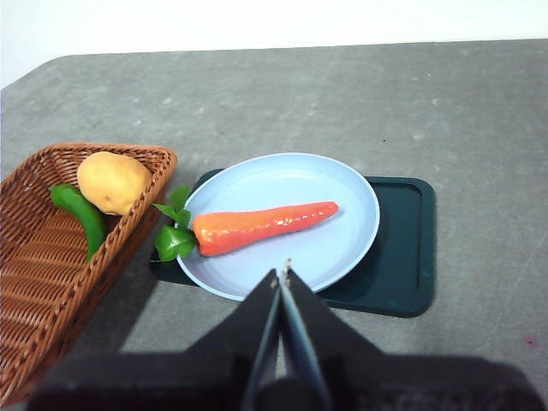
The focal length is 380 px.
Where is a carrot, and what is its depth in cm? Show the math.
Location: (261, 226)
Edges: (196, 237), (339, 208)
Size in pixels = sqrt((339 - 196)^2 + (237 - 208)^2) = 146 px
Physical size ≈ 13.8 cm
Depth = focal length * physical size / size in pixels = 380 * 13.8 / 146 = 35.9 cm
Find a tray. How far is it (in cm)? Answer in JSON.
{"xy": [402, 258], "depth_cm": 34.4}
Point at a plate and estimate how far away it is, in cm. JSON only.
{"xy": [342, 197], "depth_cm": 39.8}
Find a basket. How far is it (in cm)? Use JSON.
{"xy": [51, 283], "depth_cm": 38.0}
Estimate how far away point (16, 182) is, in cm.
43.8
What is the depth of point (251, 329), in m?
0.09
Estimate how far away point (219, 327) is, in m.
0.09
